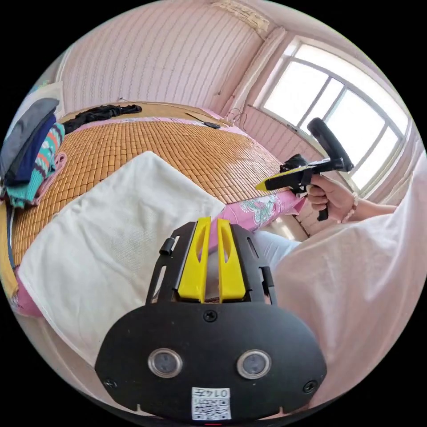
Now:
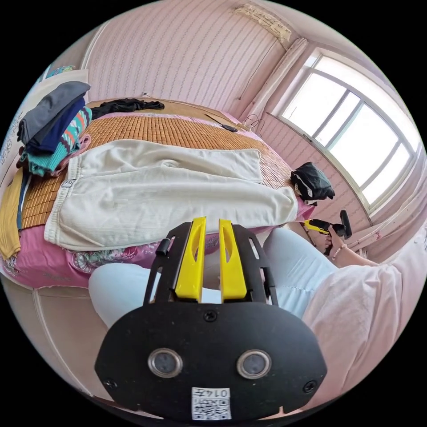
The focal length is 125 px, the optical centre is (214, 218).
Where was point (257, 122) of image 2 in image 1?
[239, 116]
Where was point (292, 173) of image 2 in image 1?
[281, 166]
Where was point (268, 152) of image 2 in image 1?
[254, 146]
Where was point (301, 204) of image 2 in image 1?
[293, 198]
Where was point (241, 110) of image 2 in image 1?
[221, 105]
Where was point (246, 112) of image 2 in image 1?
[227, 107]
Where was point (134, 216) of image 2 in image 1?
[122, 239]
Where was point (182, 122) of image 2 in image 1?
[162, 124]
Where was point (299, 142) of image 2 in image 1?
[284, 133]
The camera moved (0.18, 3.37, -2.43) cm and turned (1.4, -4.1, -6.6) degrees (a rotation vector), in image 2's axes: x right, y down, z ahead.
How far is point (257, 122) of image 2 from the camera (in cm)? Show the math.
Match in image 1: (239, 116)
Lens distortion: too large to triangulate
Depth: about 188.3 cm
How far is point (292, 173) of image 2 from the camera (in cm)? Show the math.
Match in image 1: (281, 166)
Lens distortion: too large to triangulate
Depth: about 85.9 cm
